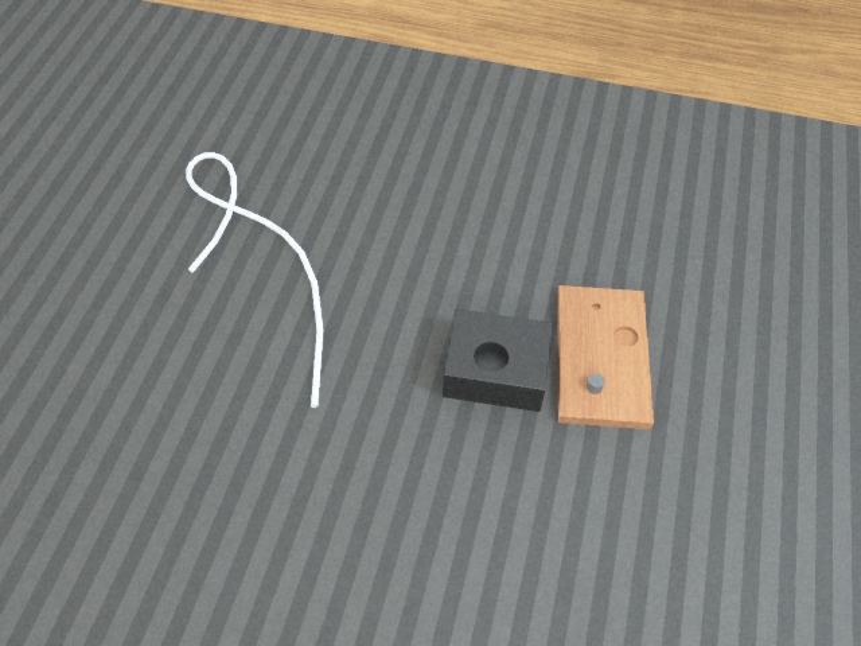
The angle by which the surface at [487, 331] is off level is 0°.
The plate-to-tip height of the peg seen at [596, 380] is 0.01 m.
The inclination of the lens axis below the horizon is 55°.
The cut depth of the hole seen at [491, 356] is 0.01 m.
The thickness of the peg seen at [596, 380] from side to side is 0.01 m.
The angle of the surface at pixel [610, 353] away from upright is 90°.
